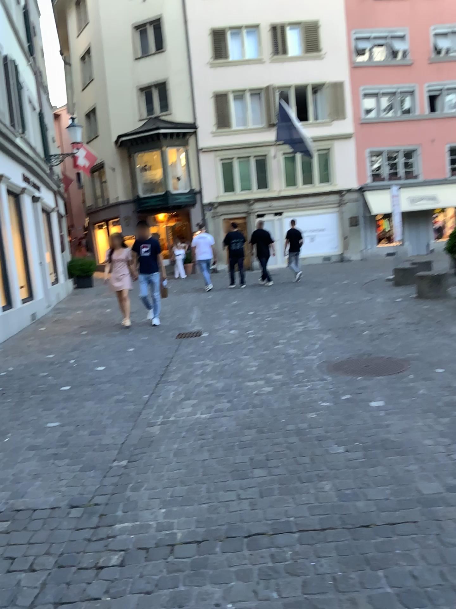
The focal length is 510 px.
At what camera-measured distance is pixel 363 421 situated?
3.29 meters

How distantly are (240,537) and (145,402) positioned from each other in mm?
2198

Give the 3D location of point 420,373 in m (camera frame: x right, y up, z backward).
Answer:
(1.60, -0.63, -4.22)

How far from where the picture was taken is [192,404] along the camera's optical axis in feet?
13.3

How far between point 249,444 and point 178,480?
55cm

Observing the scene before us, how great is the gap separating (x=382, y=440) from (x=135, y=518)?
4.82ft

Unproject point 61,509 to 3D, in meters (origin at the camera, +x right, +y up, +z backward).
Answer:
(-0.84, -1.07, -2.57)

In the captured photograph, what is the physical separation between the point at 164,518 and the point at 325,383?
218 centimetres

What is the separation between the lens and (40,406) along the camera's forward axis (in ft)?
14.0

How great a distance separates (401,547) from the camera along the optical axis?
77.6 inches

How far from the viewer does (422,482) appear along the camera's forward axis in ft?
8.03

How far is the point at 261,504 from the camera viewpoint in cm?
239

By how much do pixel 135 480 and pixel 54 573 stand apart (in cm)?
76

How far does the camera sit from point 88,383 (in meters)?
4.88

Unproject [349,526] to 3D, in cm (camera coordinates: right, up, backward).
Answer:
(51, -96, -214)

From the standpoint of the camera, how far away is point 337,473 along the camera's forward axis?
2613 mm

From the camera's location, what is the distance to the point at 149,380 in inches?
190
